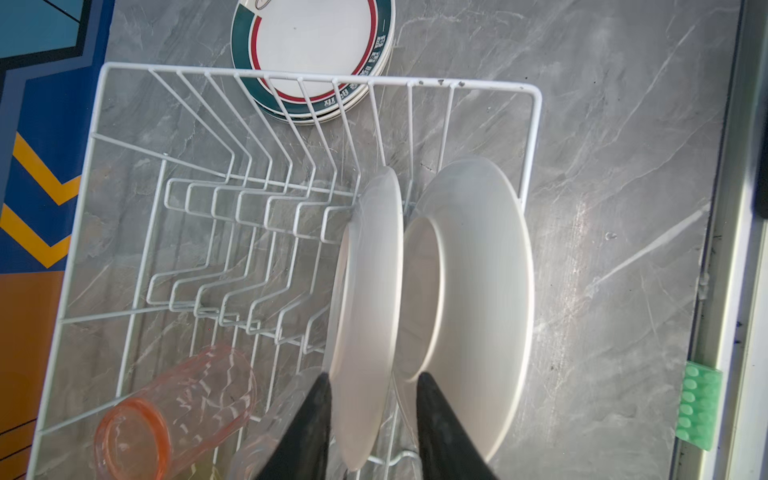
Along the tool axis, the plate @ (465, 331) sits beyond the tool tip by 2.9 cm.
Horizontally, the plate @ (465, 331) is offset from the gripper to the right.
